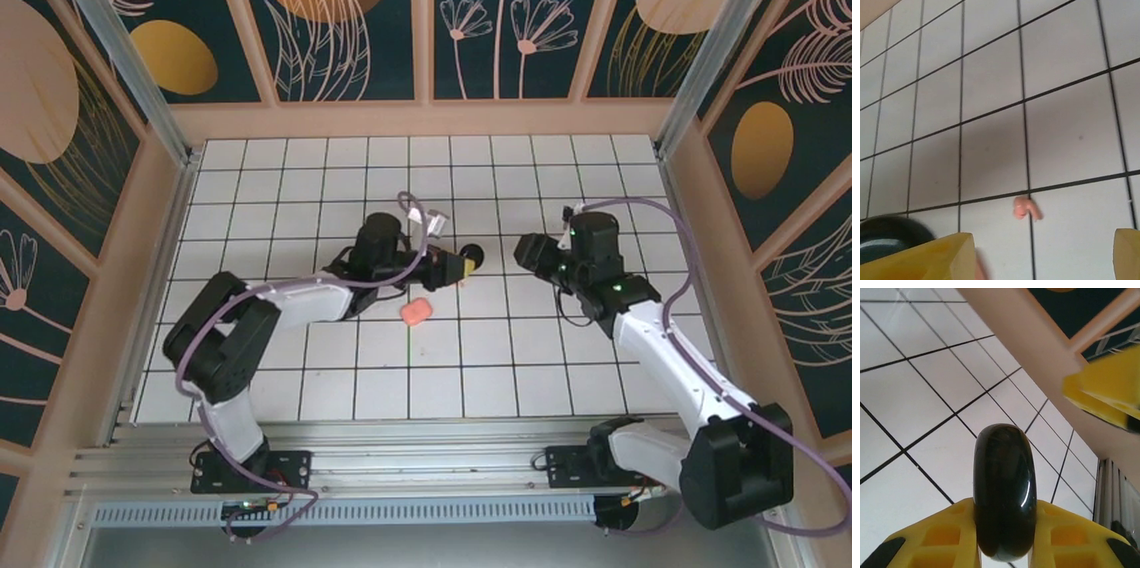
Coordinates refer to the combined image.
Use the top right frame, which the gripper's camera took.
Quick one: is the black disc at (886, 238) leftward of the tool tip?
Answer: Yes
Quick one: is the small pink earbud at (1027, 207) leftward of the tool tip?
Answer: Yes
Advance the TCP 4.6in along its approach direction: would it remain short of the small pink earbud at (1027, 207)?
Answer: Yes
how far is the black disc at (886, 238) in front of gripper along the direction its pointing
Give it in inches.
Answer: 1.7in
